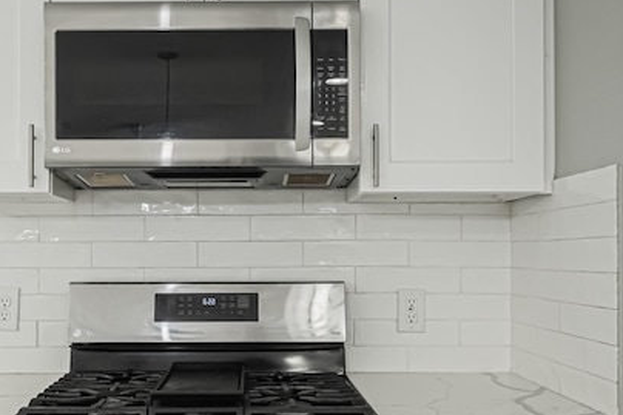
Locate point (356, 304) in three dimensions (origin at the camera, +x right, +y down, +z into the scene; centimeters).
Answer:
(13, 29, 257)

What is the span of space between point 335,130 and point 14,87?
83cm

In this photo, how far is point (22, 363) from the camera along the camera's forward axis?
2.49 m

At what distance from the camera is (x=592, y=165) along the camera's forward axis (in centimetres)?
209

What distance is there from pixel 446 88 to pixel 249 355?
0.92 metres

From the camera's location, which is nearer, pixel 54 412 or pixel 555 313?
pixel 54 412

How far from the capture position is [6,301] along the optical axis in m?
2.48

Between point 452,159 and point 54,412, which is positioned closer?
point 54,412

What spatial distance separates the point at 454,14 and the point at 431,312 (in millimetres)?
876

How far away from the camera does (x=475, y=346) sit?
2.59 m

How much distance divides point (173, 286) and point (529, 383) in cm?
102

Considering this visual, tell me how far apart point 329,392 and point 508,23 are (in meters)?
1.04

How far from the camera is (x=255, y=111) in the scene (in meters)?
2.13

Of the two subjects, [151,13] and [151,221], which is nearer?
[151,13]

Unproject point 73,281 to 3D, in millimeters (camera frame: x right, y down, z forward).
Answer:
(-706, 220, 2497)

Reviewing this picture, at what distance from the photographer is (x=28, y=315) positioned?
8.19 feet

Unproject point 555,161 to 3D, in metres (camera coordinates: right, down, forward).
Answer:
(0.63, -0.12, 2.27)

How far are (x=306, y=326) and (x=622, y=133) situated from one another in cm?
99

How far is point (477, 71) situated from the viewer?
7.35 feet

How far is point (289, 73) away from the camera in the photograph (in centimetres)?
214

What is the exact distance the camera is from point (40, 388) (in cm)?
229
